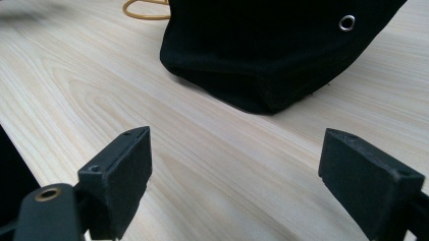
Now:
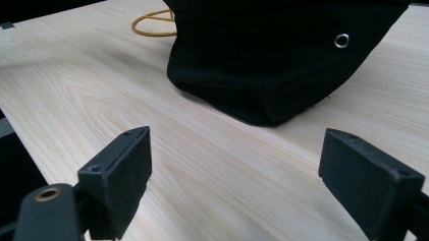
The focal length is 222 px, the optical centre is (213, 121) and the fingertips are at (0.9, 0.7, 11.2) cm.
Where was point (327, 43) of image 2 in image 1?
[331, 25]
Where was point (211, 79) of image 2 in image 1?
[206, 63]
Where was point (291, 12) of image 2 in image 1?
out of view
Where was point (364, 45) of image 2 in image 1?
[369, 28]
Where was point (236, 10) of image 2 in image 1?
out of view
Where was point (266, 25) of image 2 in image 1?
[266, 5]
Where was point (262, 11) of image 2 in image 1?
out of view
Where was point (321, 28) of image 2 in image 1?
[325, 10]
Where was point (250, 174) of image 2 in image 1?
[246, 163]
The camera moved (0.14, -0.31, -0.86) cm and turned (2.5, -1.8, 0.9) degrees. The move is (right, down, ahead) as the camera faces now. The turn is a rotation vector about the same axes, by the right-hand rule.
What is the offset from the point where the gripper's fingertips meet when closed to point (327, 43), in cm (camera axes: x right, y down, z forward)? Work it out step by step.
Same point in image 1: (331, 25)
Lens distortion: small
With the camera's turn undone = (331, 25) rotated by (-2.5, 1.8, -0.9) degrees = (336, 33)
Parallax in y = 33 - 43 = -10 px
Pixels from centre = 33 - 121 = -88 px
Depth = (focal length · move down - pixels from centre · move ahead) / parallax = (222 · (-0.31) - (-88) · (-0.86)) / (-10) = (-68.82 - 75.68) / (-10) = -144.5 / (-10) = 14.4 cm
Right of the camera ≈ 7.5 cm
Down from the camera ≈ -5.2 cm
Offset = (right, down, depth) - fingertips = (7.5, -5.2, 14.4) - (0.9, 0.7, 11.2) = (6.6, -5.9, 3.2) cm
Would the fingertips close on that exact spot? no
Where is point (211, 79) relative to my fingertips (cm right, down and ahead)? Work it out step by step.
Same point in image 1: (206, 63)
Lens distortion: small
With the camera's turn undone = (206, 63) rotated by (-2.5, 1.8, -0.9) degrees = (212, 73)
Parallax in y = 73 - 79 = -6 px, too small to triangulate
Depth ≈ 18.9 cm
Right of the camera = (x - centre x) · depth / focal length = (211 - 213) · 18.9 / 222 = -0.2 cm
Down from the camera = (y - centre y) · depth / focal length = (79 - 121) · 18.9 / 222 = -3.6 cm
Offset = (right, down, depth) - fingertips = (-0.2, -3.6, 18.9) - (0.9, 0.7, 11.2) = (-1.1, -4.3, 7.7) cm
Would the fingertips close on that exact spot? no
